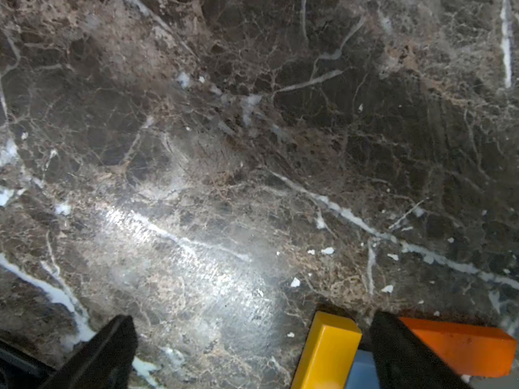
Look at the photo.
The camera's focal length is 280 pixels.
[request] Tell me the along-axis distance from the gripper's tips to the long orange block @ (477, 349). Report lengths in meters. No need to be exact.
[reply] About 0.06 m.
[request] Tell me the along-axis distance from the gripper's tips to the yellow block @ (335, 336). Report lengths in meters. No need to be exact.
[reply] About 0.06 m.
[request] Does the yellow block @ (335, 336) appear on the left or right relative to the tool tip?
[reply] Hmm, right.
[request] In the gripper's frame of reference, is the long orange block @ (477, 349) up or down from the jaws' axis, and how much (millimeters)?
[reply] You'd move 111 mm down.
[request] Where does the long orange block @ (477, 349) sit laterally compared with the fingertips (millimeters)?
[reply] Approximately 162 mm right.
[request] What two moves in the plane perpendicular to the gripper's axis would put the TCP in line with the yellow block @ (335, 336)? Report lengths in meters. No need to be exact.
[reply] Move the gripper 0.06 m right and 0.09 m down.
